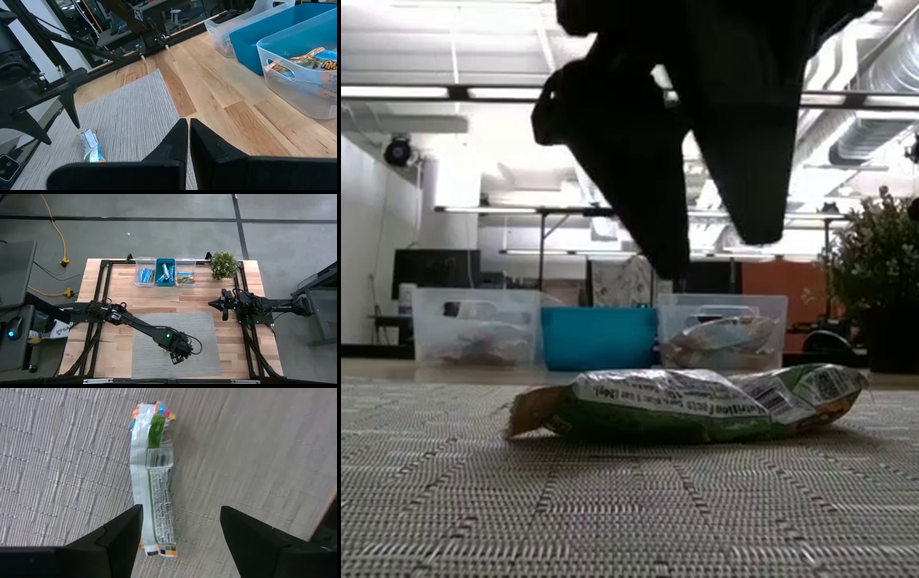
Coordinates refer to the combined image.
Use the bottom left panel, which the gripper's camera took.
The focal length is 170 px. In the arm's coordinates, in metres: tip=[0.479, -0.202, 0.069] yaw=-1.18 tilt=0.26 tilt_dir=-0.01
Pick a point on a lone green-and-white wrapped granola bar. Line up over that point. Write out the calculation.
Lone green-and-white wrapped granola bar: at (154, 477)
Spot straight below the gripper: (173, 496)
Offset right in the picture ≈ -0.020 m
Offset up in the picture ≈ 0.020 m
Picture right, in the arm's axes = (cos(yaw), sin(yaw)) = (cos(-1.18), sin(-1.18)) = (0.381, -0.925)
Picture up, in the arm's axes = (-sin(yaw), cos(yaw)) = (0.925, 0.381)
Move = offset right · picture right + offset up · picture up = -0.020 · (0.381, -0.925) + 0.020 · (0.925, 0.381) = (0.011, 0.026) m
Goal = tip + move = (0.479, -0.202) + (0.011, 0.026) = (0.490, -0.176) m
Distance to move = √(0.011² + 0.026²) = 0.028 m
Lined up already (within 0.02 m)? 0.028 ≥ 0.02, so no
